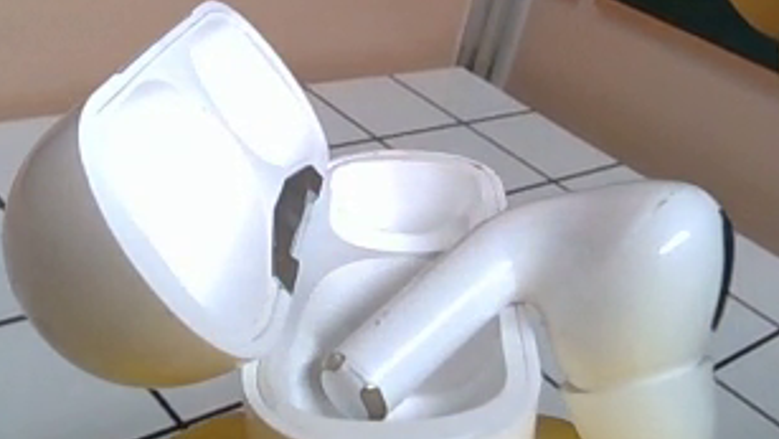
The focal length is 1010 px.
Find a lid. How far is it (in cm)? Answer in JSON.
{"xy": [204, 145], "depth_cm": 8.3}
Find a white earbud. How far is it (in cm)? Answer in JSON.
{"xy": [620, 267], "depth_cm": 7.3}
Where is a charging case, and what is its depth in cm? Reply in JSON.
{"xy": [191, 242], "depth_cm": 7.1}
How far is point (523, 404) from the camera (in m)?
0.07
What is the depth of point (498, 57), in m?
0.98
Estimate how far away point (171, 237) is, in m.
0.07
